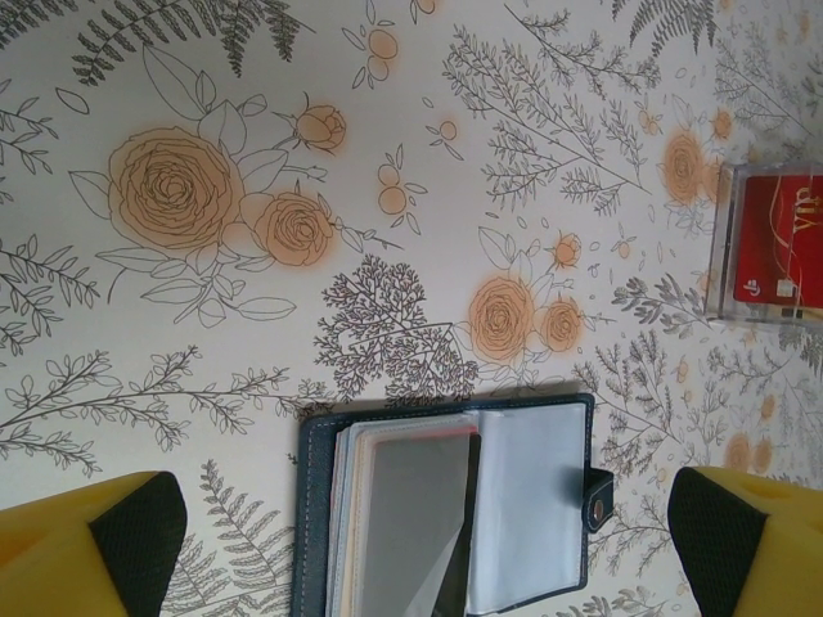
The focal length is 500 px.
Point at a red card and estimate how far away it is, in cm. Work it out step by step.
Pixel: (781, 228)
Edges: (778, 176), (778, 304)
Apparent size = 304 − 176 = 128 px
Real size ≈ 8.5 cm
Depth = focal length × real size / apparent size = 500 × 8.5 / 128 = 33.2 cm
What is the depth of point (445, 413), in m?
0.217
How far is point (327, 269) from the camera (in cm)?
19.1
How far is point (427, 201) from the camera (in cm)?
21.3
